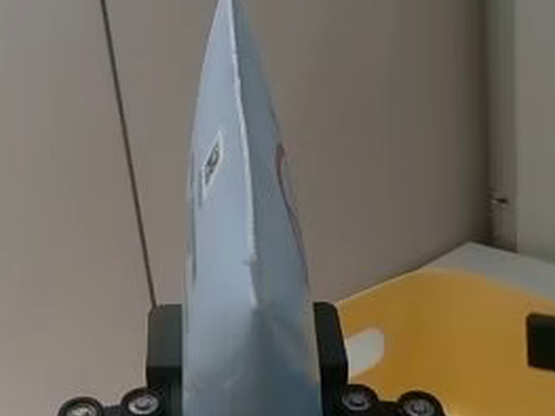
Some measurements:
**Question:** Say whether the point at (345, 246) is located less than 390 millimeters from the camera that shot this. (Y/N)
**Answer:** N

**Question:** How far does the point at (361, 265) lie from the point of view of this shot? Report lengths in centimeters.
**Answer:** about 84.7 centimeters

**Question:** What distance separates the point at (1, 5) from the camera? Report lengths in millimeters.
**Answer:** about 529 millimeters

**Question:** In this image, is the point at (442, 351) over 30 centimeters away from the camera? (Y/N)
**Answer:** Y

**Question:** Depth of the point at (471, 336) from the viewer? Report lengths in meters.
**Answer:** about 0.592 meters

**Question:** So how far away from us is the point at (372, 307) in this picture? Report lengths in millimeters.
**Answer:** about 595 millimeters

